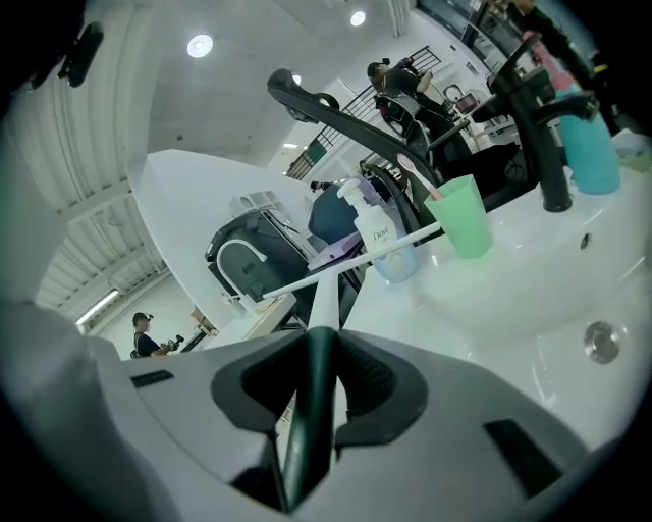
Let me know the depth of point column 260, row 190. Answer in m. 2.85
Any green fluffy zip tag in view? Nope.
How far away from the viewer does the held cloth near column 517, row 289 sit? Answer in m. Held cloth not found.
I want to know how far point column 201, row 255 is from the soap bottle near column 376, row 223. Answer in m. 1.40
